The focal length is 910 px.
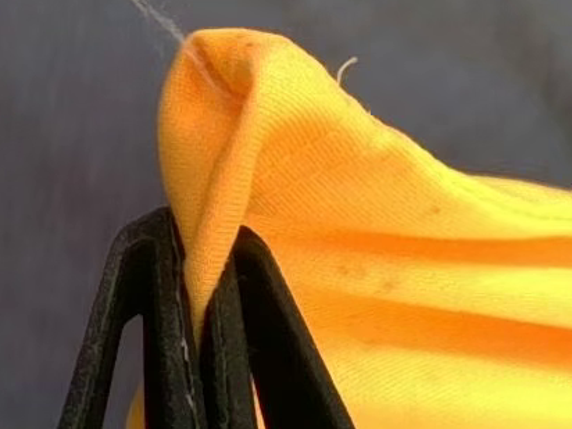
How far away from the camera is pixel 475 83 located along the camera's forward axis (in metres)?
0.208

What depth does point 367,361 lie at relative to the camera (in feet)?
0.508

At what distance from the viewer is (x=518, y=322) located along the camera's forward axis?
17.2 centimetres

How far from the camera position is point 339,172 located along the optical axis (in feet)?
0.468

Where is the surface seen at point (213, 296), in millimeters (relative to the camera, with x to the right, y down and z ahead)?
(-9, 10, 106)

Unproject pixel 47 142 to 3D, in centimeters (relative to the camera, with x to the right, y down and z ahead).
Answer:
(-4.1, -1.3, 15.2)

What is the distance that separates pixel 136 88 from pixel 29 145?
0.024 meters

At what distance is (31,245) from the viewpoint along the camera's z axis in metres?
0.146

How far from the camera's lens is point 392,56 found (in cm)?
19.7

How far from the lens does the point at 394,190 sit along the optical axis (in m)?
0.150

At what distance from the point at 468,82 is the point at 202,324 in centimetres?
12.1

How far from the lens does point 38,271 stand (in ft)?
0.479

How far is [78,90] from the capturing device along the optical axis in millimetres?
157

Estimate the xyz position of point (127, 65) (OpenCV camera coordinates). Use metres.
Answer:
(-0.029, -0.027, 0.163)

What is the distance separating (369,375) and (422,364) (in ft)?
0.038
